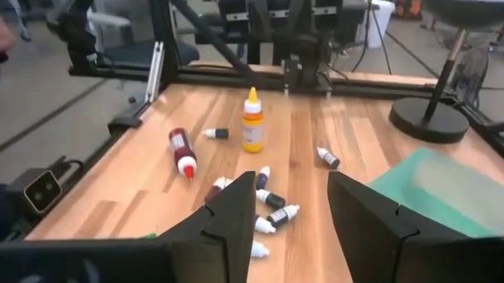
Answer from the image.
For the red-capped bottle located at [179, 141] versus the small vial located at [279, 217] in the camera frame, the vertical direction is up.
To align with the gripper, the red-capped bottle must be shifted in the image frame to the right.
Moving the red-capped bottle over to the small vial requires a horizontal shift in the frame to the right.
